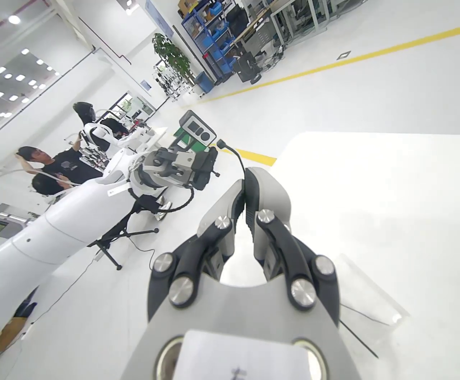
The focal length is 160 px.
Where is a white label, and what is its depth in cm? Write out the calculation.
Pixel: (208, 355)
Edges: (179, 354), (307, 354)
Span in the image = 307 - 179 = 128 px
Actual span ≈ 3.4 cm
Depth = focal length * actual span / span in the image = 160 * 3.4 / 128 = 4.2 cm
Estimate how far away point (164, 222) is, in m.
2.142
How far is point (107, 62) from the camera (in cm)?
513.2
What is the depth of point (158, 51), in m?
4.600
